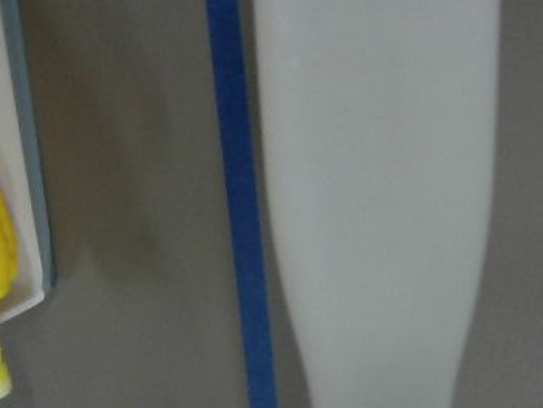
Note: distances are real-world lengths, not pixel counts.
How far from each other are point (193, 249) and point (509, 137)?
10.9 centimetres

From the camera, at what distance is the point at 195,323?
25.2 cm

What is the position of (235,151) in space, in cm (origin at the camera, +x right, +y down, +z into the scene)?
(-1.1, -1.7, 23.4)

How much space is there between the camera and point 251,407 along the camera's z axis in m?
0.257

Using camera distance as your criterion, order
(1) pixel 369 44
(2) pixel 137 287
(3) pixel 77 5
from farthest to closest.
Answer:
(2) pixel 137 287 > (3) pixel 77 5 > (1) pixel 369 44

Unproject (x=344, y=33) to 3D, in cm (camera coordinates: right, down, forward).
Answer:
(1.1, -2.6, 10.8)

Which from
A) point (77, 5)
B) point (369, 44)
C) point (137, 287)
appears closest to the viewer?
point (369, 44)

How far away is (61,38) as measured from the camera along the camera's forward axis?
0.234 m

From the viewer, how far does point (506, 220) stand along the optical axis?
0.740 ft

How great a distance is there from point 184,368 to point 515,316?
0.116m

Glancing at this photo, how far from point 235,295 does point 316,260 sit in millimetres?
136

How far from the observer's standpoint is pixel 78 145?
0.243 meters

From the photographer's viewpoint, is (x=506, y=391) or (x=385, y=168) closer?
(x=385, y=168)

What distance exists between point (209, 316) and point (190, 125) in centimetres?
6.7

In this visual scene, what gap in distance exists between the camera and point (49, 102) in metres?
0.240

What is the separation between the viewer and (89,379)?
0.265 metres

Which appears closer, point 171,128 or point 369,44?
point 369,44

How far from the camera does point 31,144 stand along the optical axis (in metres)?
0.243

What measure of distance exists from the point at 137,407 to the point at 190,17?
14.0 cm

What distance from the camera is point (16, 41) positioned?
9.25 inches

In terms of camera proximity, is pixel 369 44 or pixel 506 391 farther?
pixel 506 391

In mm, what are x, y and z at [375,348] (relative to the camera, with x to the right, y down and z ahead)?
(17, 23, 115)
